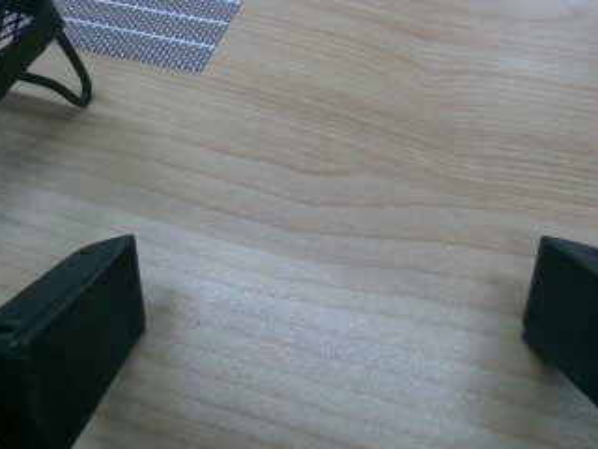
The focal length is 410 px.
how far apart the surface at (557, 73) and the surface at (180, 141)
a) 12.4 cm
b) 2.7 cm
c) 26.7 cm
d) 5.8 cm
a
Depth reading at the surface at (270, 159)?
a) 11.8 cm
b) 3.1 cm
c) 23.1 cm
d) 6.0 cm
a
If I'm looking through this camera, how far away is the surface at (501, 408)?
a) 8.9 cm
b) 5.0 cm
a
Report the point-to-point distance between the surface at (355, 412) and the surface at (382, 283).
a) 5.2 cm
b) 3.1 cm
b
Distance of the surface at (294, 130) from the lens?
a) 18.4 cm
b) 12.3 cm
b
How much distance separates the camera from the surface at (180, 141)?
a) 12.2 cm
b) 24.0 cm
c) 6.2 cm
a
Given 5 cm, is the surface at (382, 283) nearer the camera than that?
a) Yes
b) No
b
